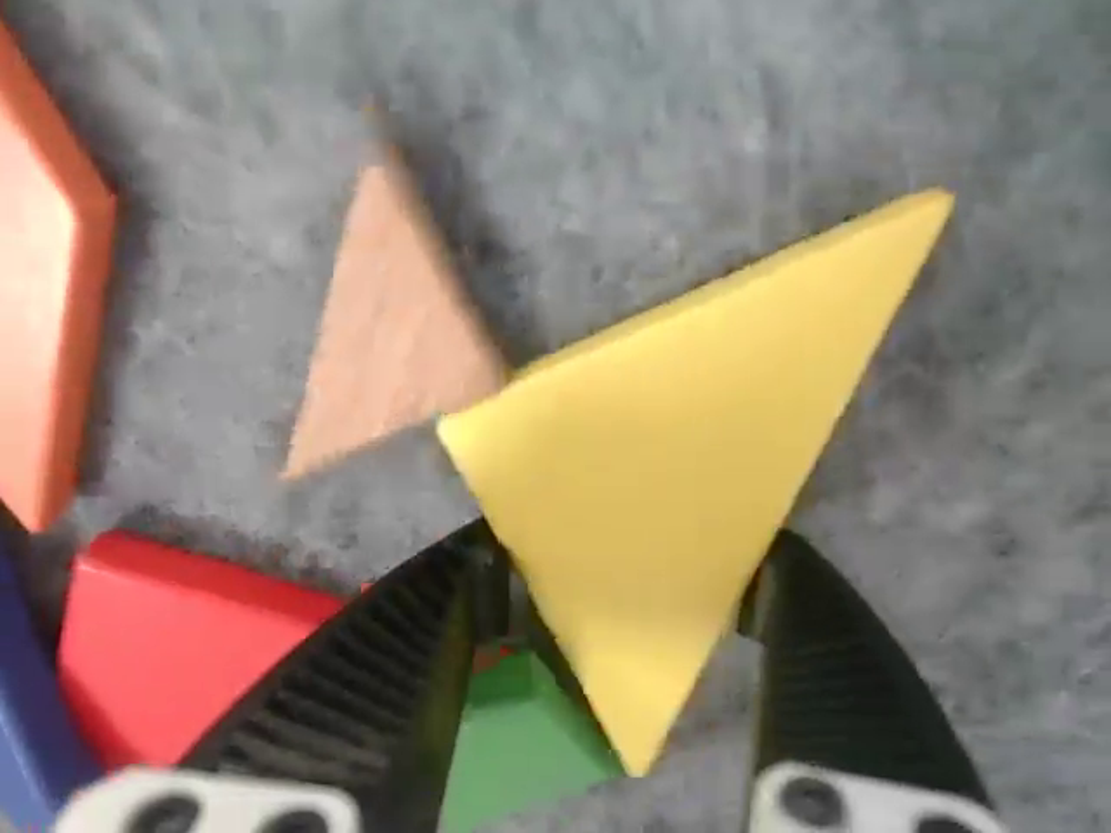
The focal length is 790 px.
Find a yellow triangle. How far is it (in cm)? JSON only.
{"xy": [677, 459], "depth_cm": 10.4}
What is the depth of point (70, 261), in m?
0.095
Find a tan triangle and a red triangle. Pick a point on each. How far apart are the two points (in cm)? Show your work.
Tan triangle: pixel (391, 332), depth ≈ 10.1 cm
Red triangle: pixel (176, 644), depth ≈ 11.8 cm
Gap in the image plane ≈ 5.7 cm
Depth gap = 11.8 - 10.1 = 1.7 cm
Straight-line distance = √(gap in the image plane² + depth gap²) = √(5.7² + 1.7²) = 5.9 cm
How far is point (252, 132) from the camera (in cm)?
9.8
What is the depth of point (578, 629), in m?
0.116
